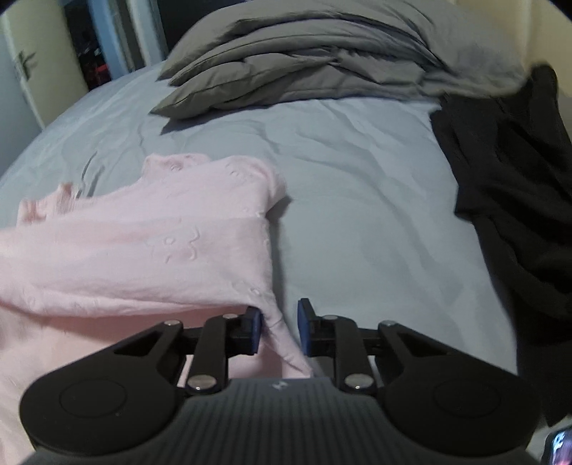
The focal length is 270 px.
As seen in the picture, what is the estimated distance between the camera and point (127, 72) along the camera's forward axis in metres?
2.583

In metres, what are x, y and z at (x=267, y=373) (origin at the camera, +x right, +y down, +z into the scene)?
(-0.008, 0.074, 0.136)

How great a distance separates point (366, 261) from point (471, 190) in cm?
13.7

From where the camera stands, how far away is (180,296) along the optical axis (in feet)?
0.436

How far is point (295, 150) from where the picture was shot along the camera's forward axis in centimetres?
32.7

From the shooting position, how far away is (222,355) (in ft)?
0.232

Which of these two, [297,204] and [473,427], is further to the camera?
[297,204]

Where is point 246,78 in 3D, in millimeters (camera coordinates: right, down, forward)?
(-61, -272, 389)

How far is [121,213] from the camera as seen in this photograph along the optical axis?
208 mm

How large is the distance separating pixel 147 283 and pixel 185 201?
0.098 metres

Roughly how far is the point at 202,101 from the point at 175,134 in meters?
0.073

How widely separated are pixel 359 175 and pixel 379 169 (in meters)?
0.029

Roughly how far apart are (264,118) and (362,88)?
0.194 metres

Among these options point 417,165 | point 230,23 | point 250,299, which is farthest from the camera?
point 230,23

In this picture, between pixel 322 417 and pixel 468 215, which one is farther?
pixel 468 215

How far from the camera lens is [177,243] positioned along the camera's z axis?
15.5 centimetres

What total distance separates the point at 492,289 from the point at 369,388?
19.7 cm

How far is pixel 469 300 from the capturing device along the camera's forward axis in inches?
6.79

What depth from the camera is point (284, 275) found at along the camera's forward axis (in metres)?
0.212

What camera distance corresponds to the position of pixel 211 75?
0.384m

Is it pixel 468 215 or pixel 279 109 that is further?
pixel 279 109

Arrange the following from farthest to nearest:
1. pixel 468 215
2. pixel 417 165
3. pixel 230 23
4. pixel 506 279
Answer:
pixel 230 23, pixel 417 165, pixel 468 215, pixel 506 279

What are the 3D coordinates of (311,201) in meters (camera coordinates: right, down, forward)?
(0.029, -0.038, 0.262)
